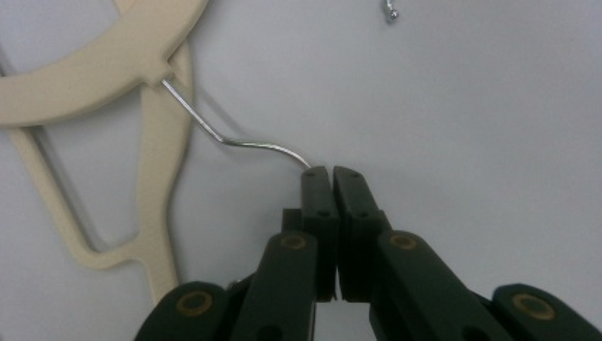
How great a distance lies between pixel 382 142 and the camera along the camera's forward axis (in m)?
0.11

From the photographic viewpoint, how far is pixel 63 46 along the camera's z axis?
108 millimetres

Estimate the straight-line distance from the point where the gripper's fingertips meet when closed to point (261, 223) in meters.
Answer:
0.03

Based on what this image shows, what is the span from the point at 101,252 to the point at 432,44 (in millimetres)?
142

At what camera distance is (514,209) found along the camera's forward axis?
11.6 cm

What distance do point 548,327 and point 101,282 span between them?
0.13 meters

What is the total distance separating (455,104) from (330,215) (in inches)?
2.80

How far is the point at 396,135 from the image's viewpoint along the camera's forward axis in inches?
4.43

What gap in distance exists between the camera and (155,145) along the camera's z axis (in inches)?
4.27

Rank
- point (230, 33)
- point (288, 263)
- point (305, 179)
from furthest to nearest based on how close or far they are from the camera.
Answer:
point (230, 33)
point (305, 179)
point (288, 263)

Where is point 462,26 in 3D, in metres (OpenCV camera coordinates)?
(0.058, -0.051, 0.109)

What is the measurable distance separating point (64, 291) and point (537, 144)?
0.18 m

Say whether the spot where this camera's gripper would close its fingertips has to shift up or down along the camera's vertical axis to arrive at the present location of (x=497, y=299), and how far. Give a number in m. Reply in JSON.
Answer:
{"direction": "down", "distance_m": 0.017}

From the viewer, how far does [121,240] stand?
4.49 inches

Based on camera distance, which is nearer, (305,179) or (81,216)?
(305,179)

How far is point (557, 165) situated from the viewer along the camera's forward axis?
0.11 metres

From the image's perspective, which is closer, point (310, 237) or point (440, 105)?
point (310, 237)

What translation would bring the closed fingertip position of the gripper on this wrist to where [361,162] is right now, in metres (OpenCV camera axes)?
(0.013, -0.009, 0.001)

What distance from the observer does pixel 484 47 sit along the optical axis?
4.33 inches

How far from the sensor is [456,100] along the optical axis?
0.11 metres

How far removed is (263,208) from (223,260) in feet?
0.08

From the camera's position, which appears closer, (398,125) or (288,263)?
(288,263)

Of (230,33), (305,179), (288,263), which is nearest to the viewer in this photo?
(288,263)

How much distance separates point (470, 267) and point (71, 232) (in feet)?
0.49

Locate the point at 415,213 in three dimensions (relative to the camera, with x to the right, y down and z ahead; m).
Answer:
(0.043, 0.016, 0.115)

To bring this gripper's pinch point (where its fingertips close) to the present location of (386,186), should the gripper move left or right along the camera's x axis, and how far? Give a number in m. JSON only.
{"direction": "right", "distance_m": 0.023}

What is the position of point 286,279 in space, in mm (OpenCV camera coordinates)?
(-3, 20, 58)
